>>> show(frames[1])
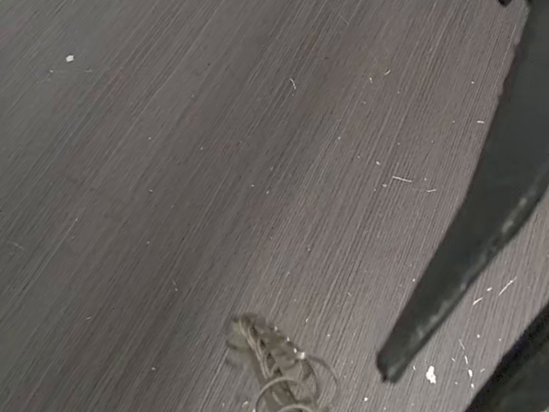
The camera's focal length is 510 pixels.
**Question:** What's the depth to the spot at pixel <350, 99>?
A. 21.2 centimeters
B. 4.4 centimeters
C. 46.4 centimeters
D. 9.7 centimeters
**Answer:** C

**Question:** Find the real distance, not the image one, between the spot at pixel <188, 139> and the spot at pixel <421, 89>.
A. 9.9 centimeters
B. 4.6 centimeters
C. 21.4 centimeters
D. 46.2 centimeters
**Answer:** C

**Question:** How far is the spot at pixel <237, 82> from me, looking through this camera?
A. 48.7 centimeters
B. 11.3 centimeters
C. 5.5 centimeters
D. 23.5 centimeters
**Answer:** A

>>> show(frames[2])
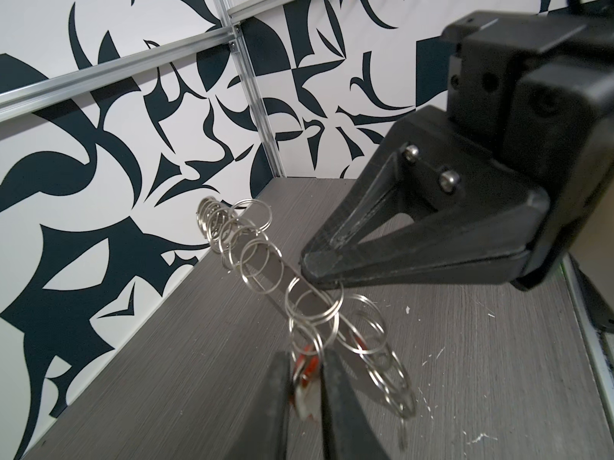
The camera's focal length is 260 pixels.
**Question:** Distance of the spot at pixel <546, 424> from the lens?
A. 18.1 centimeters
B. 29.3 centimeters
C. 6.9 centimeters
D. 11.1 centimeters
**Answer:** B

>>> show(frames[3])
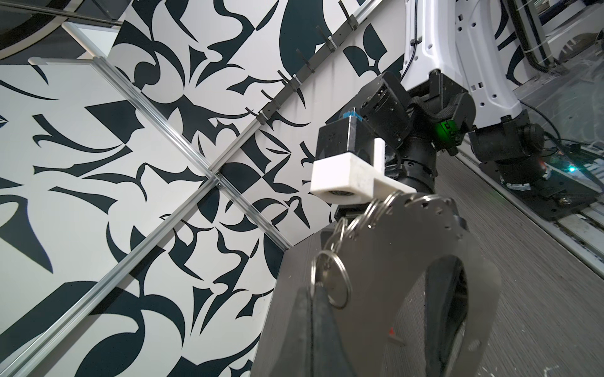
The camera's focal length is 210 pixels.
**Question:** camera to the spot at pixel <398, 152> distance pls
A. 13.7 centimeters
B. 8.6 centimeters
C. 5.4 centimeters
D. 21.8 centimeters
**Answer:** D

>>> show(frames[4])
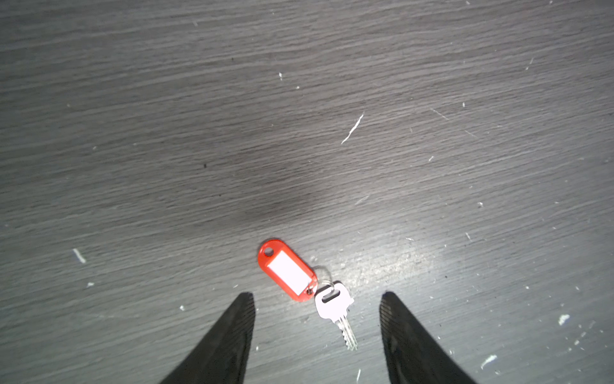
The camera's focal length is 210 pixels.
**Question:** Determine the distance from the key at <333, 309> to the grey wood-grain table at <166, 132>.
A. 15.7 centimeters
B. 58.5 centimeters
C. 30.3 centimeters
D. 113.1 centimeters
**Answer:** A

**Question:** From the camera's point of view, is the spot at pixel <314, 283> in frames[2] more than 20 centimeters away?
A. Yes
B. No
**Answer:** B

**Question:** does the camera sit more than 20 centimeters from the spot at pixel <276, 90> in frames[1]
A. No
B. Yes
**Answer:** B

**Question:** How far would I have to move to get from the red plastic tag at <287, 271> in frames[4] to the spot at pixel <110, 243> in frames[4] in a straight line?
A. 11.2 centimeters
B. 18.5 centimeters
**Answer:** A

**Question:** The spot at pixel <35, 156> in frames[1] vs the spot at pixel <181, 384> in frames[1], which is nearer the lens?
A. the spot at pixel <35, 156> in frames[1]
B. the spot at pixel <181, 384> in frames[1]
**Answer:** B

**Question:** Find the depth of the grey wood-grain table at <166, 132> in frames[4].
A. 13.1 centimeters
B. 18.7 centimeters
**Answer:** A

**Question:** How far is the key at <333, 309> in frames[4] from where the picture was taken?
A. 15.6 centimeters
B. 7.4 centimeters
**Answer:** A

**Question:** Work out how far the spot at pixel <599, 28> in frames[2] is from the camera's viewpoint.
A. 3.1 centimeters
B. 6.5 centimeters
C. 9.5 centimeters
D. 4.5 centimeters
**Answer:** B

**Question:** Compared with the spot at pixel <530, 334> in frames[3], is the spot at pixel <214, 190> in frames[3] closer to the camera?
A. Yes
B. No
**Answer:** B

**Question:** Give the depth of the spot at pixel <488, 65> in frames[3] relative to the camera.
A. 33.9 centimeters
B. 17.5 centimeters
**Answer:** A

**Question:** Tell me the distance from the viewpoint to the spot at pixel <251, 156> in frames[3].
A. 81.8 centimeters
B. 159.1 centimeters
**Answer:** A

